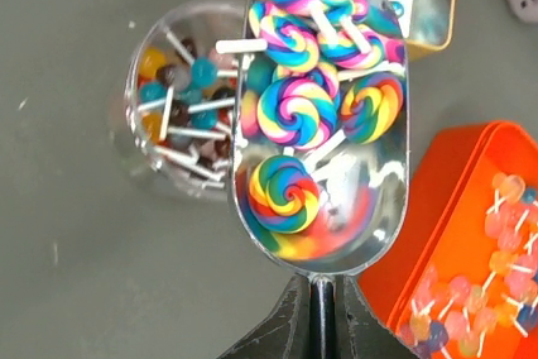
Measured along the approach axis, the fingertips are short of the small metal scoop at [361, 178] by 0.019 meters.
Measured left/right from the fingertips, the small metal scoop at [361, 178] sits 0.010 meters to the right.
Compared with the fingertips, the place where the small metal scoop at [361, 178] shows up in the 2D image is higher.
